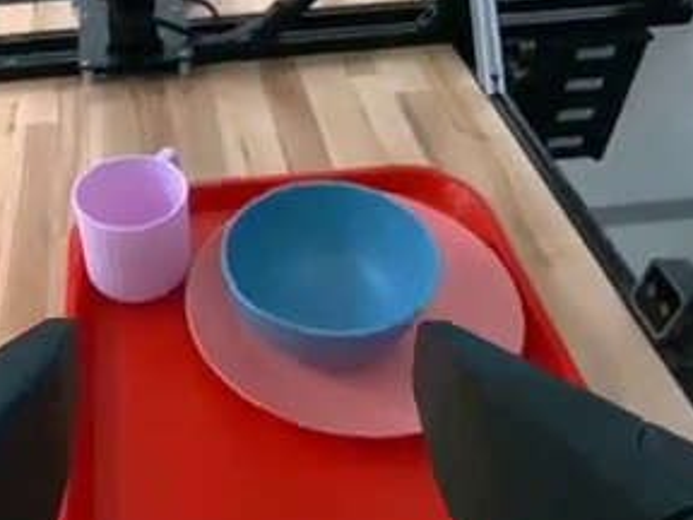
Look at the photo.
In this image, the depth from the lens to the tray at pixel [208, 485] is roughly 50 cm.
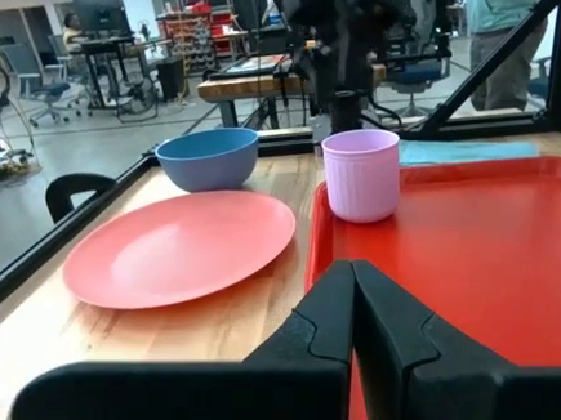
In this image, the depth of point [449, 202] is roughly 51 cm.
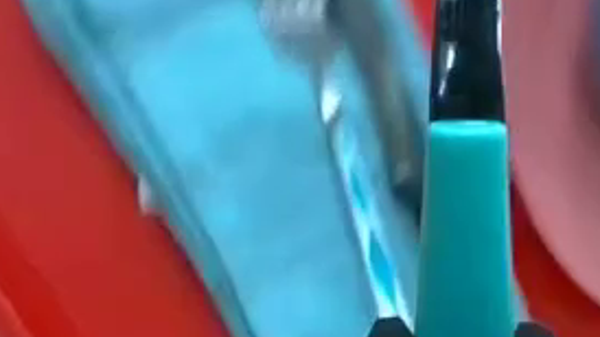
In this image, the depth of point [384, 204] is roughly 27 cm.
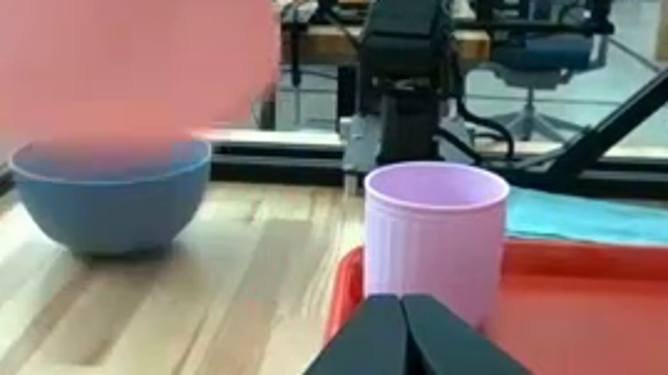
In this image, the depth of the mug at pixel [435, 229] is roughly 47 cm.
